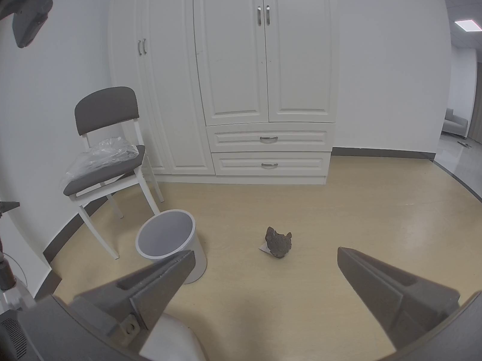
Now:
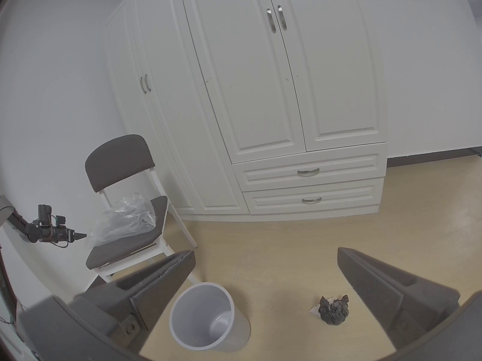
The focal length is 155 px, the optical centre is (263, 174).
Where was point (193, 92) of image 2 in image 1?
[184, 60]
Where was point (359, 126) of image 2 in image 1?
[313, 107]
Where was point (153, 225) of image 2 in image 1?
[136, 153]
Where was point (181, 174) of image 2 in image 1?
[158, 133]
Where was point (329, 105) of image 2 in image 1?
[291, 87]
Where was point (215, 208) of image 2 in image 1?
[184, 168]
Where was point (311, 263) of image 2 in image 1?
[264, 214]
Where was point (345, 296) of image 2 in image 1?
[289, 233]
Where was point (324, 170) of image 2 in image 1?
[281, 139]
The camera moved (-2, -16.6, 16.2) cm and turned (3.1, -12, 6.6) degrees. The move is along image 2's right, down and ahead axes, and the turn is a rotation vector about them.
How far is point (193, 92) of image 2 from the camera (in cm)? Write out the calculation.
Same point in image 1: (184, 60)
Lens distortion: too large to triangulate
Estimated depth ≈ 68.3 cm
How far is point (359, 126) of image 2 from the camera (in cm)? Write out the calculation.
Same point in image 1: (313, 107)
Lens distortion: too large to triangulate
Estimated depth ≈ 60.2 cm
